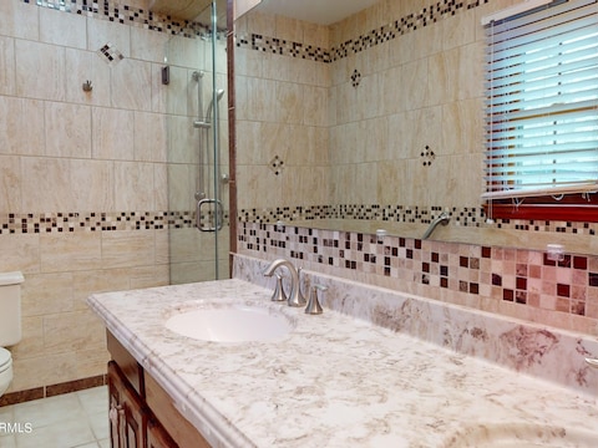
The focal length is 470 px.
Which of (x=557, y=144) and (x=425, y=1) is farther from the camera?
(x=425, y=1)

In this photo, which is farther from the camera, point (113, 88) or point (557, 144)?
point (113, 88)

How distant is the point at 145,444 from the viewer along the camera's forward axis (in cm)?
123

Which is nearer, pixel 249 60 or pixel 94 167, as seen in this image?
pixel 249 60

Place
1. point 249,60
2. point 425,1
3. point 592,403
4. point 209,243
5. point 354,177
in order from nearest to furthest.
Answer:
1. point 592,403
2. point 425,1
3. point 354,177
4. point 249,60
5. point 209,243

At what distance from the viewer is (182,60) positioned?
2.89m

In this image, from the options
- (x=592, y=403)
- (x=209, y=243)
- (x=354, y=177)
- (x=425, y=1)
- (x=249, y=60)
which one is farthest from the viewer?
(x=209, y=243)

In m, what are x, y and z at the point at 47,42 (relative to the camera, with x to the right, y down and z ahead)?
(-1.36, -0.99, 2.69)

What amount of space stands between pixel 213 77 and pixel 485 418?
7.20 feet

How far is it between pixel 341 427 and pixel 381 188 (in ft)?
2.61

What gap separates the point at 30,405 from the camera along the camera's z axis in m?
2.71

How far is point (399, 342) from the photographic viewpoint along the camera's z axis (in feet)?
3.63

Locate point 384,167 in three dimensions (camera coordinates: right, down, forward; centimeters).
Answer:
(25, -16, 135)

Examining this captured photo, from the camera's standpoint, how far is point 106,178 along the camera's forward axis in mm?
2876

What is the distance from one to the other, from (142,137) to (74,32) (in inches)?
26.0

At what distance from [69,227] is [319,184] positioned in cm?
181

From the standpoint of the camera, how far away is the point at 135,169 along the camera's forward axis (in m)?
2.95

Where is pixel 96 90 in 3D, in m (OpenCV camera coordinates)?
(-1.16, -0.77, 2.82)

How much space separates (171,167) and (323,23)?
1.72 meters

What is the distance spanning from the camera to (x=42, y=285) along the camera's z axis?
277 cm

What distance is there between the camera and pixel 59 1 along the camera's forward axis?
270 cm

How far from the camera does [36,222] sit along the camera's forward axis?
2.72m

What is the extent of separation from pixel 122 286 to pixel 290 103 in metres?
1.76
